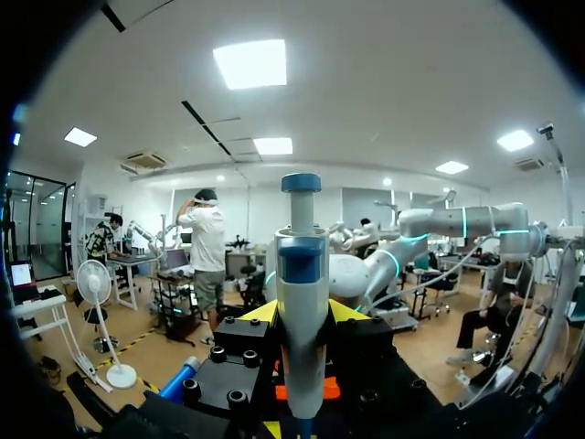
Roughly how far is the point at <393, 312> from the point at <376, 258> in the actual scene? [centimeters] They're about 187.2 centimeters apart.
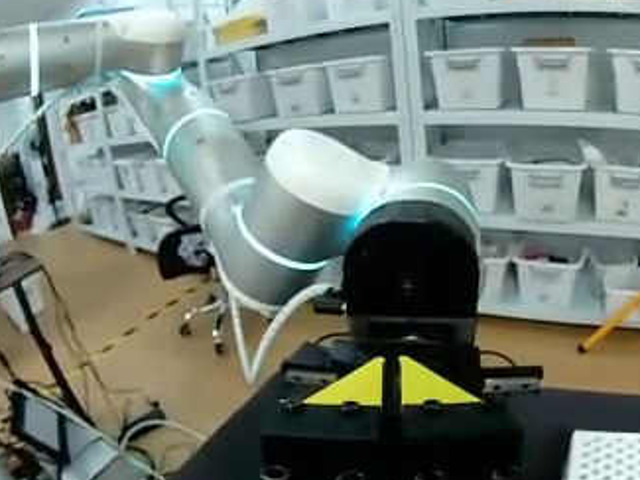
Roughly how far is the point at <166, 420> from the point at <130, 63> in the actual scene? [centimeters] They're about 143.3 centimeters apart.
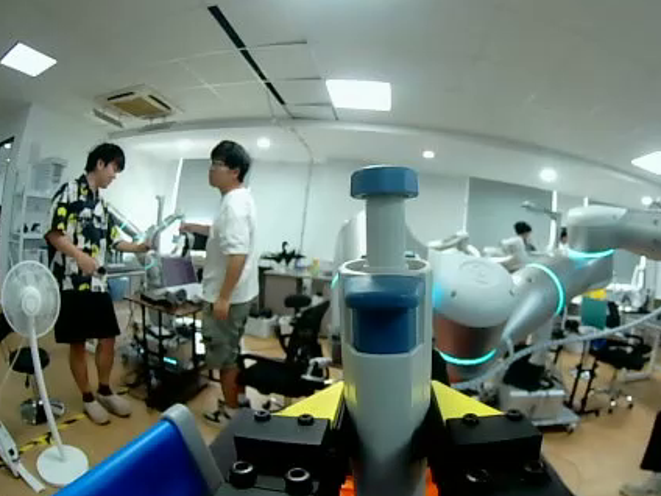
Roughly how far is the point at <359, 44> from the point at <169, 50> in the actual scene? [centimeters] They're about 158.3 centimeters apart.
